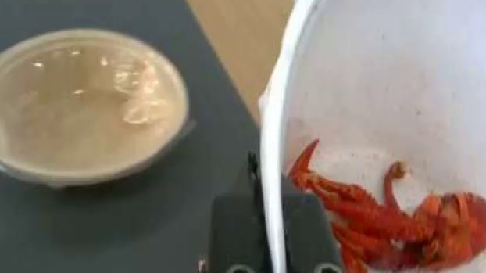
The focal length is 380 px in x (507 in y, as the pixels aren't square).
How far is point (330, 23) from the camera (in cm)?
16.8
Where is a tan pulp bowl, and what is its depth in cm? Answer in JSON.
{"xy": [77, 105], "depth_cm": 42.6}
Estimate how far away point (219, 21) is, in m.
0.660
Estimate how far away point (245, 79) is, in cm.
61.0
